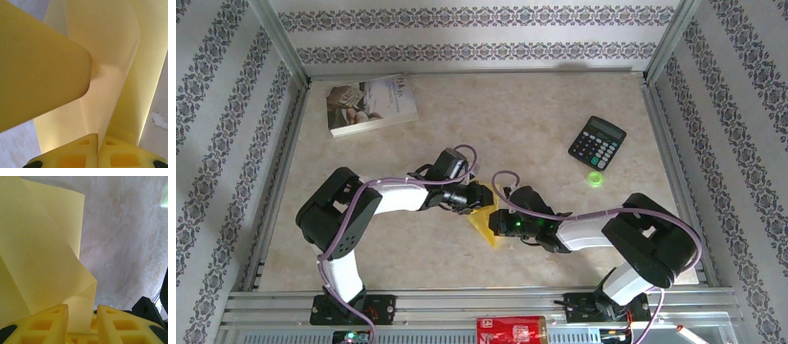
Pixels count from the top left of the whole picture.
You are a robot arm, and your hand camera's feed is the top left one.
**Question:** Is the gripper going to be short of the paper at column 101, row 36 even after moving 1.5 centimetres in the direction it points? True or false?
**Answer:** true

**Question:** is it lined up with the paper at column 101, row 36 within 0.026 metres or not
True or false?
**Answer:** false

